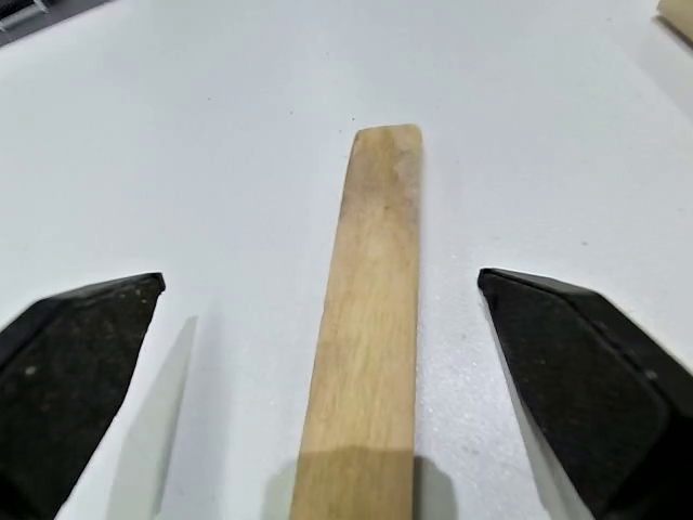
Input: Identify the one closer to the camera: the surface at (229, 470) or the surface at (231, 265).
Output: the surface at (229, 470)
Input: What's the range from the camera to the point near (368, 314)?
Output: about 3.4 inches
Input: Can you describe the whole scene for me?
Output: A flat, light brown strip of wood lies on a smooth white surface, between two black gripper fingers. Pale pointed shapes show beside the fingers, and a shadow falls across the near end of the strip. Small parts of other objects peek in at the top corners.
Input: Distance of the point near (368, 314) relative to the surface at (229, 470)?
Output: about 2.2 inches
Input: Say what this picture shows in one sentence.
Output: A strip of wood lies on a white surface between the two black fingers of an open gripper.
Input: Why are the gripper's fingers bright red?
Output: They aren't red; they're black.
